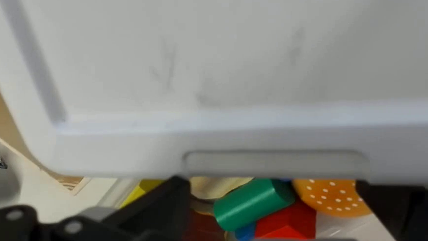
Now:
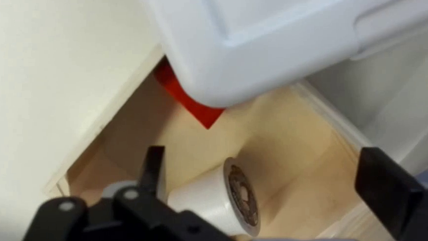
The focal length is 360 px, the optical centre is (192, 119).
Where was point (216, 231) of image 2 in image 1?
on the gripper
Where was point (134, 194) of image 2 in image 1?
on the gripper
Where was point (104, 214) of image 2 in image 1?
on the gripper
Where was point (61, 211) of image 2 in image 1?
on the gripper
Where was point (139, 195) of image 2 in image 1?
on the gripper
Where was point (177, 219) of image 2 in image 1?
on the gripper
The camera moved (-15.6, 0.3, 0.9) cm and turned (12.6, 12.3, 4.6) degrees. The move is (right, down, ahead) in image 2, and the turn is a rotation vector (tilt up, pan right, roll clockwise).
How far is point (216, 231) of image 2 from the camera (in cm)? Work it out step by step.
In image 1: it moves with the camera, so can't triangulate
Estimated depth ≈ 9.1 cm
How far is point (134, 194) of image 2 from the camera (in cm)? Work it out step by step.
In image 1: it moves with the camera, so can't triangulate
Estimated depth ≈ 11.5 cm
